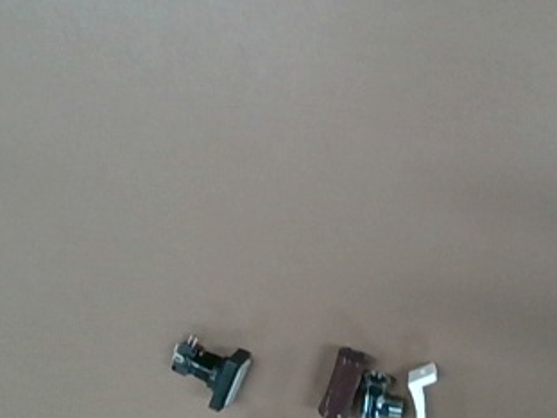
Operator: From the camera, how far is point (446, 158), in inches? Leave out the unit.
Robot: 22.7
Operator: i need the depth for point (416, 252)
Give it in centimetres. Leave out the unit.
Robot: 59.5
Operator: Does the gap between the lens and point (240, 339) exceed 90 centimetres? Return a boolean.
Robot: false
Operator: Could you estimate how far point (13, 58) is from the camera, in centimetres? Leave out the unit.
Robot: 61.0
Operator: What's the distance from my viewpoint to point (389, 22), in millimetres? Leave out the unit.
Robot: 562
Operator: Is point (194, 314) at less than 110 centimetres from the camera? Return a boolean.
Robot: true
